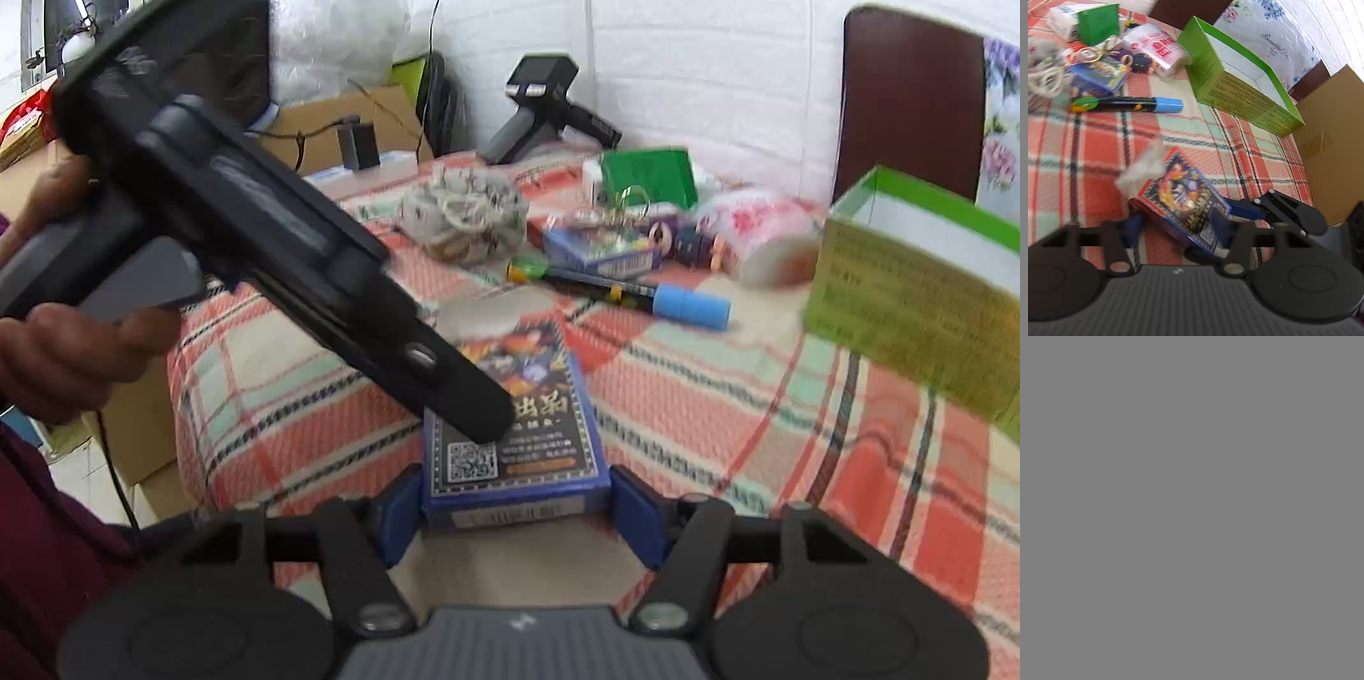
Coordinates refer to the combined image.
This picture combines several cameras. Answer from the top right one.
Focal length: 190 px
Q1. Give me the range from the camera to the spot at (1222, 129). Measure in centimetres.
A1. 28.0 centimetres

Q2. Guess how far the green-lidded white box near (1218, 81) is from the lens. Measure in centimetres.
A2. 24.6 centimetres

Q3. Tell me if the pink tissue pack near (1161, 49) is farther away than the spot at (1173, 209). Write 1 for yes and 0 for no.
A3. 1

Q4. Work out how far the brown cardboard sheet near (1341, 144) is from the pink tissue pack near (1161, 49). Measure in centimetres.
A4. 43.7 centimetres

Q5. Kindly provide the distance between the blue cap near (1169, 105) and the green-lidded white box near (1218, 81). Measure in centimetres.
A5. 8.3 centimetres

Q6. does the blue cap near (1169, 105) exceed 45 centimetres in distance from the camera
Write 1 for yes and 0 for no.
A6. 0

